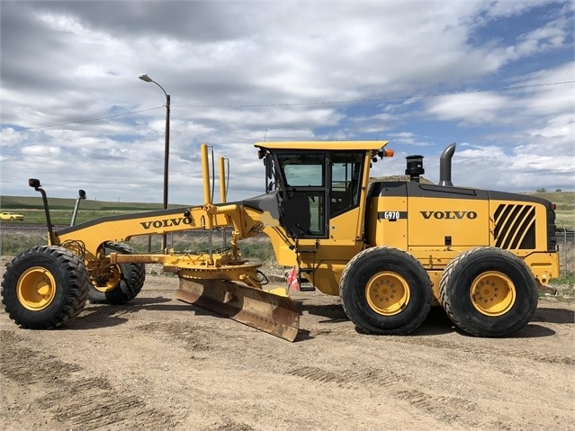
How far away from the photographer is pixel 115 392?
4.31 meters

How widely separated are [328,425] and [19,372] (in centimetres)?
325

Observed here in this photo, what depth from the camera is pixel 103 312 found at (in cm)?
784

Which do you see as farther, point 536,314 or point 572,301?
point 572,301

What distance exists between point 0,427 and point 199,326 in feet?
10.9

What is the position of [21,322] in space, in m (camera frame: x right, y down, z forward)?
(-3.66, 1.47, 6.61)

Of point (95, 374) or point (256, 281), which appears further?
point (256, 281)

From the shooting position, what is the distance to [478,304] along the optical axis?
6.55 m

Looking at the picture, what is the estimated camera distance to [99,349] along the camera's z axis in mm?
5672

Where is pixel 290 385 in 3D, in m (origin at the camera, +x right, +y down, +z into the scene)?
(0.03, 1.62, 4.58)

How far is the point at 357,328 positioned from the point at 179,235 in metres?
25.3

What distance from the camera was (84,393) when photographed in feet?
14.1

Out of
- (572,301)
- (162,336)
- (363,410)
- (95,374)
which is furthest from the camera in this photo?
(572,301)

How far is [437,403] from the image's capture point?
4.21 metres

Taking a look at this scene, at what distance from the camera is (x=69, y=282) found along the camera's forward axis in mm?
6559

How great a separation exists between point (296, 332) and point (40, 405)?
304cm

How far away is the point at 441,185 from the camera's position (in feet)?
24.2

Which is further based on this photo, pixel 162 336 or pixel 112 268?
pixel 112 268

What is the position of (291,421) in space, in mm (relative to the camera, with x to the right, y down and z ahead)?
(28, 1618, 3775)

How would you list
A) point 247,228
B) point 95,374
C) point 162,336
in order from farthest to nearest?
point 247,228 → point 162,336 → point 95,374

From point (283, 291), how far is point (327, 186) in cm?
169

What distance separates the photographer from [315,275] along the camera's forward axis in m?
7.25

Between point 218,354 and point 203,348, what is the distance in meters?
0.30
